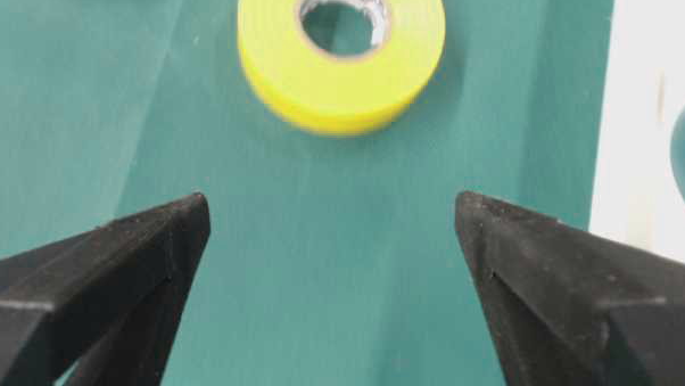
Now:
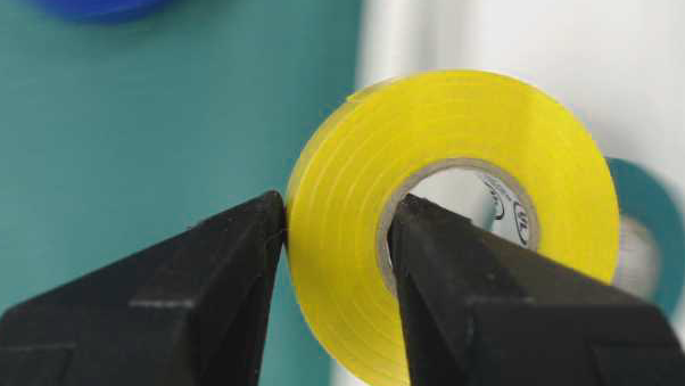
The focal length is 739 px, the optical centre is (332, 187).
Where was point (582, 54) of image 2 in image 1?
out of view
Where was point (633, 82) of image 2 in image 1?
out of view
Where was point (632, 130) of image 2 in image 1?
out of view
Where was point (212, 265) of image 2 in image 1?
on the gripper
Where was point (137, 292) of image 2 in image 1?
on the gripper
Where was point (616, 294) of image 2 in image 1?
on the gripper
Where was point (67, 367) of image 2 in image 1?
on the gripper
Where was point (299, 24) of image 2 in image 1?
out of view
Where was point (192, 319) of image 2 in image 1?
on the gripper
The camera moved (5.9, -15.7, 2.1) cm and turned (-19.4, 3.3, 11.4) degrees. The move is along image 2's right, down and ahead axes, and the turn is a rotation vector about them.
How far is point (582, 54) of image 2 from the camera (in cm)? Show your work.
Match in image 1: out of view, so can't triangulate
Depth ≈ 25.0 cm
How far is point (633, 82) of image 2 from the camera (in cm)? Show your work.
Match in image 1: out of view, so can't triangulate
Depth ≈ 25.4 cm
